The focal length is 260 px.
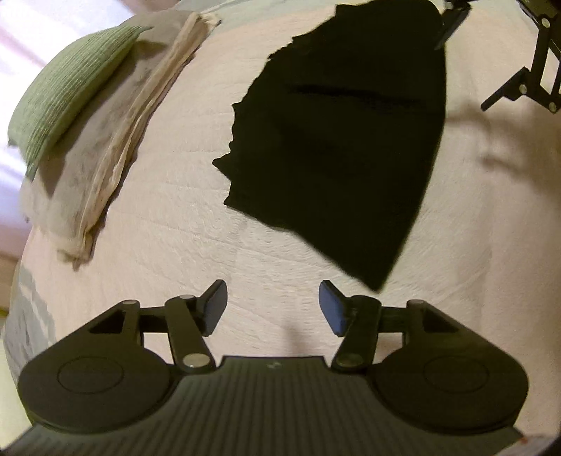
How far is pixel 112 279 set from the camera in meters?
0.31

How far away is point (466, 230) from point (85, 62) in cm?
73.6

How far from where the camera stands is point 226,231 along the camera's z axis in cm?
23.3

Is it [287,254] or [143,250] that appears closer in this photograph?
[287,254]

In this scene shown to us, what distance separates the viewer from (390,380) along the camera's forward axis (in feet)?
0.17

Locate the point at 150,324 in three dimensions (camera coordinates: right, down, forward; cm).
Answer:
(-4.8, 3.6, 8.6)

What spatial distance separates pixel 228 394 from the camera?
51mm

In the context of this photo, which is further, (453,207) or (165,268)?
(165,268)

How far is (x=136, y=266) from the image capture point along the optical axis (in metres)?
0.29

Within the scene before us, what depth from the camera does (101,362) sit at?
0.172ft

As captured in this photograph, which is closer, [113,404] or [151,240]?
[113,404]

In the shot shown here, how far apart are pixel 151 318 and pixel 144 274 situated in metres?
0.21

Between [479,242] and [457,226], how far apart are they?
0.02 meters

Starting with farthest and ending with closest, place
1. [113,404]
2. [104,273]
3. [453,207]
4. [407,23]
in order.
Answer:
[104,273] → [407,23] → [453,207] → [113,404]

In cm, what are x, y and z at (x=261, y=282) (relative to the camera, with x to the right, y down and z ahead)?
(-1.3, 4.2, 20.1)

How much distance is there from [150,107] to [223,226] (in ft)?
1.25

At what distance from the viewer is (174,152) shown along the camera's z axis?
323 mm

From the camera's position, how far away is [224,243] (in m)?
0.23

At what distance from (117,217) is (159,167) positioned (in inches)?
4.23

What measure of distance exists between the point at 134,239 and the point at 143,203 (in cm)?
5.2

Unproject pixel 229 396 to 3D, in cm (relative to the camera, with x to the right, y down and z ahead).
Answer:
(-1.1, 3.9, 5.1)

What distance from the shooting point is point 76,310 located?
0.35 metres

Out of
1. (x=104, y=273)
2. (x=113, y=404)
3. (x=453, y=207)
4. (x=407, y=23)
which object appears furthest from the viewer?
(x=104, y=273)
